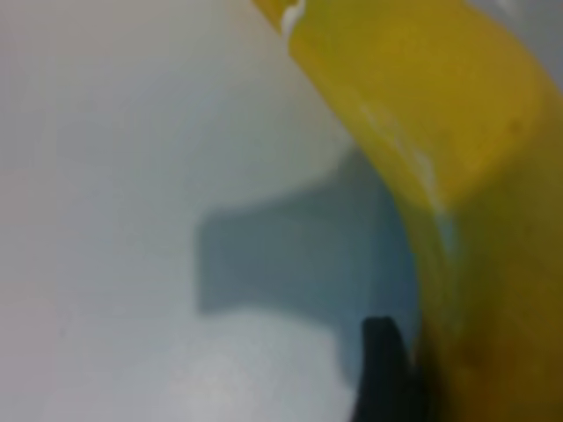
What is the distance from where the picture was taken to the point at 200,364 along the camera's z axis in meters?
0.146

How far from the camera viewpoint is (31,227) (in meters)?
0.146

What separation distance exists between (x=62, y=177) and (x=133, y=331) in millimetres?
55

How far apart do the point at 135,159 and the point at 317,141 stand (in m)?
0.059

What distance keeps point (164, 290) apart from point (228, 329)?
0.024 m

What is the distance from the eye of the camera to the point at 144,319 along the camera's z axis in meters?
0.146

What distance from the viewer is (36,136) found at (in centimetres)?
14.6

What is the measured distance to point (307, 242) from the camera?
5.77 inches

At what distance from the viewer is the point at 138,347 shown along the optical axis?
146mm

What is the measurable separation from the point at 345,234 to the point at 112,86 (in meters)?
0.089

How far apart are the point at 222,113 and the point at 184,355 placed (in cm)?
7.9

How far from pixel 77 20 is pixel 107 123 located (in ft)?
0.111

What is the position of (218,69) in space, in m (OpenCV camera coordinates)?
(-0.021, -0.043, 0.146)

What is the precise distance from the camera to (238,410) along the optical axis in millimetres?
146

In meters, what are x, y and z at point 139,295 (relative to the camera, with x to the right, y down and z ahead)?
(-0.047, 0.031, 0.146)

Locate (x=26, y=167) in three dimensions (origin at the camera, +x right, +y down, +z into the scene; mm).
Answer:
(-83, -11, 146)

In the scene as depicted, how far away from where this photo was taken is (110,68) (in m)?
0.146

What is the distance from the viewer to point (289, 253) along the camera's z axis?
0.147 meters
